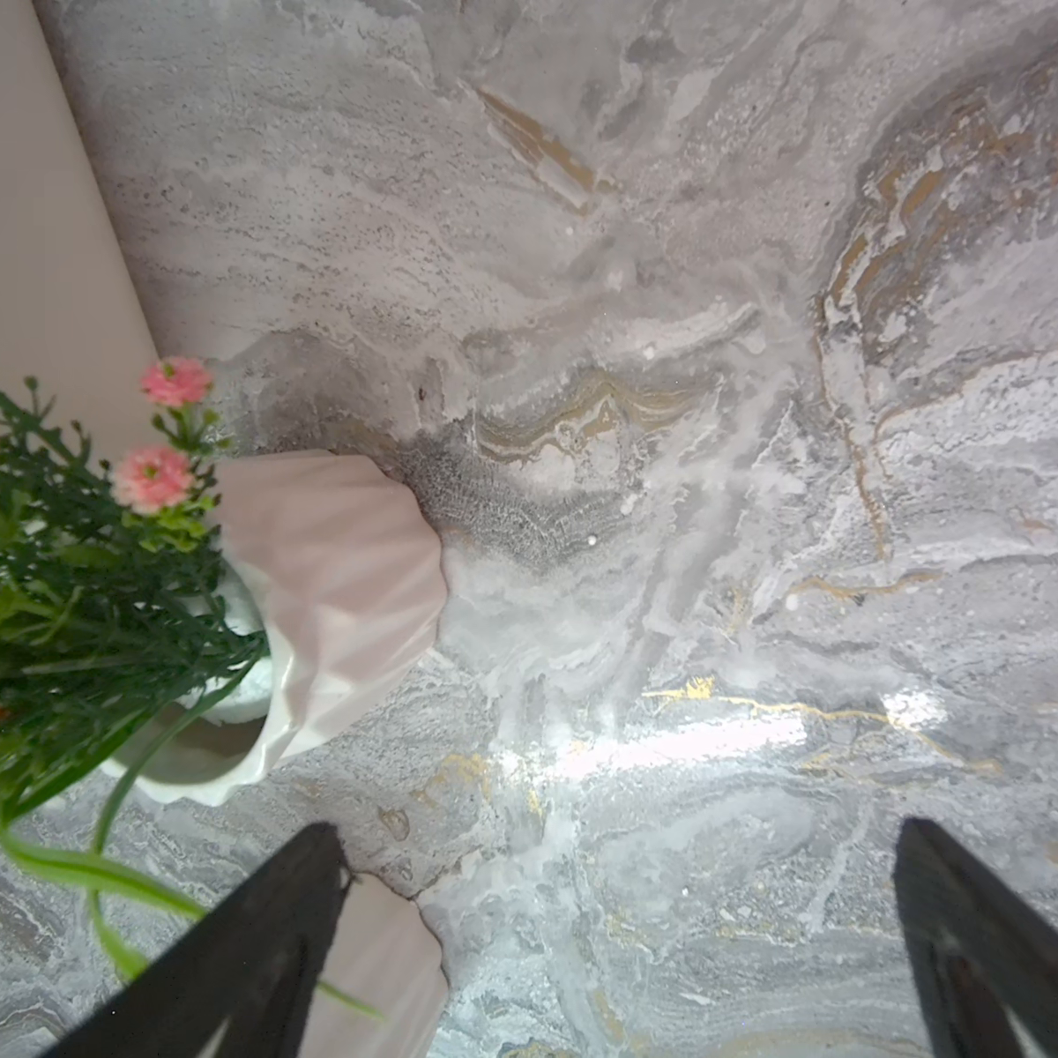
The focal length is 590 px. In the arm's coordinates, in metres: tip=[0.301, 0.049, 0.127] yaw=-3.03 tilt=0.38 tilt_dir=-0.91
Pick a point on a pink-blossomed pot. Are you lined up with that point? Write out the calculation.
Pink-blossomed pot: pixel (330, 541)
Spot straight below the gripper: (682, 624)
Gap right in the image ≈ -0.097 m
Gap up in the image ≈ 0.033 m
Image right, in the arm's axes = (cos(yaw), sin(yaw)) = (cos(-3.03), sin(-3.03)) = (-0.994, -0.111)
Image up, in the arm's axes = (-sin(yaw), cos(yaw)) = (0.111, -0.994)
Move = gap right · image right + gap up · image up = -0.097 · (-0.994, -0.111) + 0.033 · (0.111, -0.994) = (0.100, -0.022) m
Goal = tip + move = (0.301, 0.049) + (0.100, -0.022) = (0.401, 0.027) m
Distance to move = √(0.100² + (-0.022)²) = 0.102 m
Lined up (within 0.02 m)? 0.102 ≥ 0.02, so no
